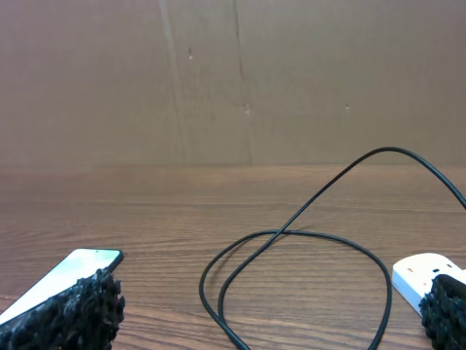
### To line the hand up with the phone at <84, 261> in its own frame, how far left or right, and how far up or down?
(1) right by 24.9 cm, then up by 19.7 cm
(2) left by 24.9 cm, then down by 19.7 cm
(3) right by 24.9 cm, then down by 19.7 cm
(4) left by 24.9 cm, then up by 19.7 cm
(2)

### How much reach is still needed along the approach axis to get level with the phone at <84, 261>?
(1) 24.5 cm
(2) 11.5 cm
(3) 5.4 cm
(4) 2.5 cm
(1)

